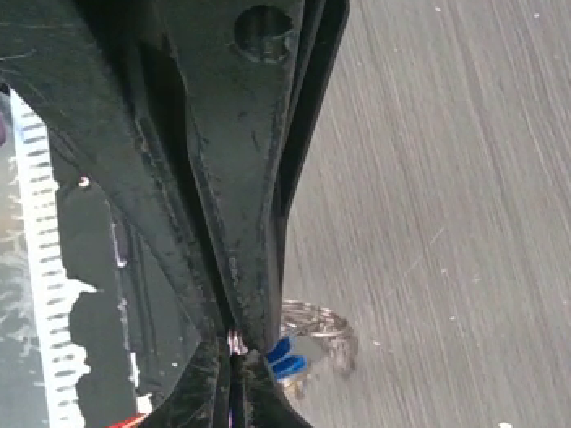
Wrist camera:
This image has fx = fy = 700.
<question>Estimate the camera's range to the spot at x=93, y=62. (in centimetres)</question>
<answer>Looks like 10 cm.</answer>
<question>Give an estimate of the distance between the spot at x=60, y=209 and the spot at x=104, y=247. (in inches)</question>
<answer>Estimated: 2 in.</answer>
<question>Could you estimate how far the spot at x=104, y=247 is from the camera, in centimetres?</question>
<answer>About 53 cm.</answer>
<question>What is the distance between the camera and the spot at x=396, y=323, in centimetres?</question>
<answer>50 cm from the camera.</answer>
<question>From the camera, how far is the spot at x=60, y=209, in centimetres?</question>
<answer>Its depth is about 53 cm.</answer>
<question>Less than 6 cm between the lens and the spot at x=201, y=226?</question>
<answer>No.</answer>
